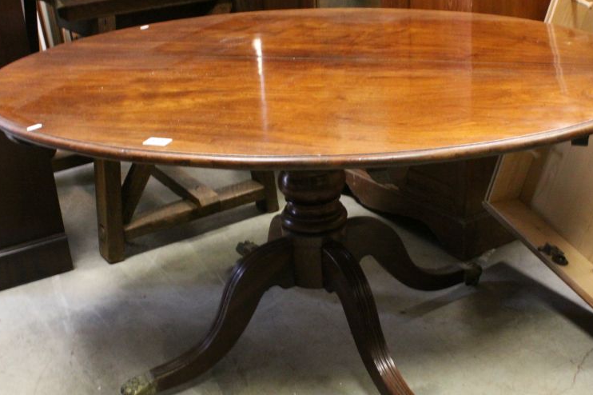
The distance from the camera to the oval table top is 6.8 feet.
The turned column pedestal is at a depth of 8.0 feet.
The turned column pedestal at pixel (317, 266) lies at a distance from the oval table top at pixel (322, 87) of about 1.7 feet.
